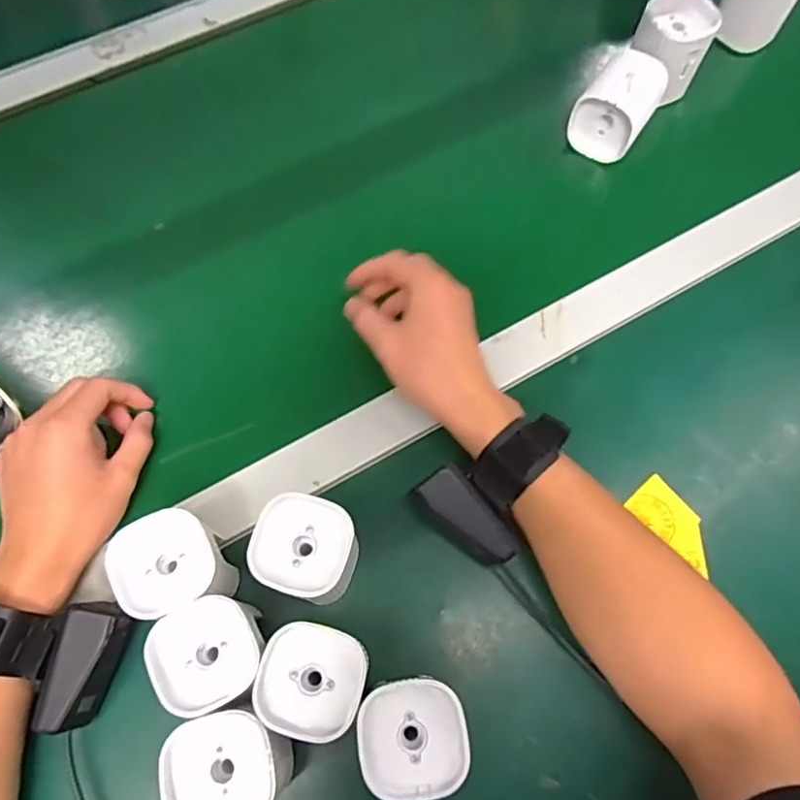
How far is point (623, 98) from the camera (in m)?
0.451
